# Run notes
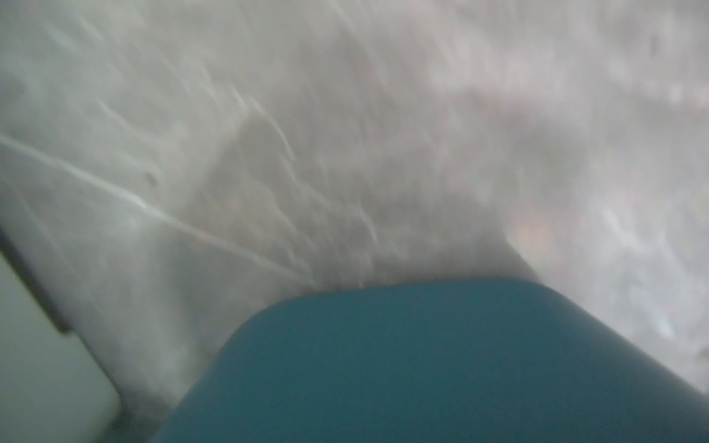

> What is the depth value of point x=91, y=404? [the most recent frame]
Roughly 0.099 metres.
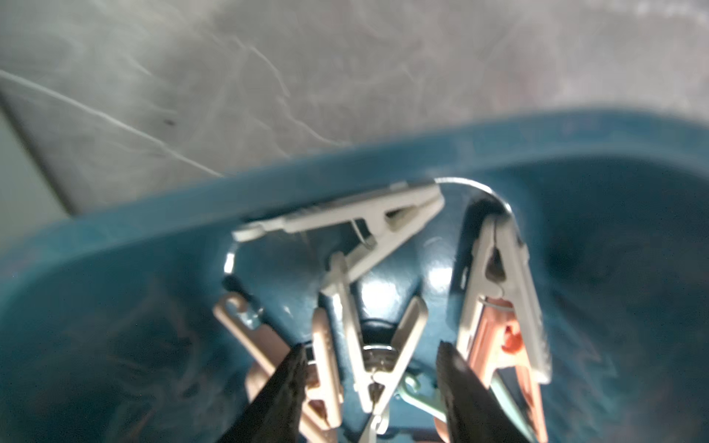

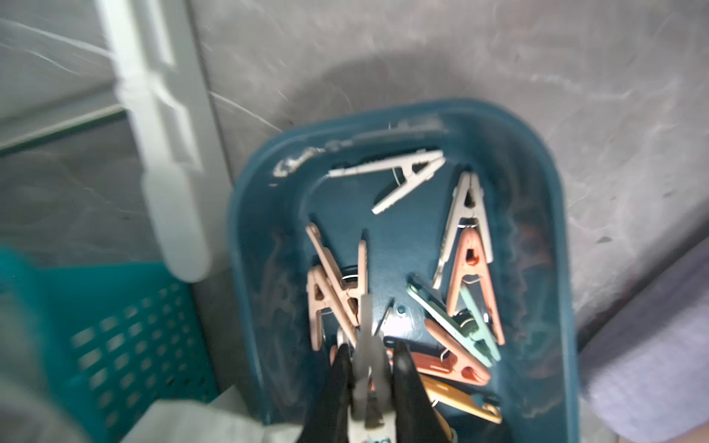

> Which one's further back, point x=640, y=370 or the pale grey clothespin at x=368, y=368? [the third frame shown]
It's point x=640, y=370.
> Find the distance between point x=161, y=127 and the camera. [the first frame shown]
Its depth is about 0.077 metres.
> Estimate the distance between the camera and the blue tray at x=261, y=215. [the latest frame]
Roughly 0.149 metres from the viewpoint.
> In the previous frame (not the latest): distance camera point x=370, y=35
Somewhere near 0.087 metres.
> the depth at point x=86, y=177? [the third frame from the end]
That's 0.081 metres.
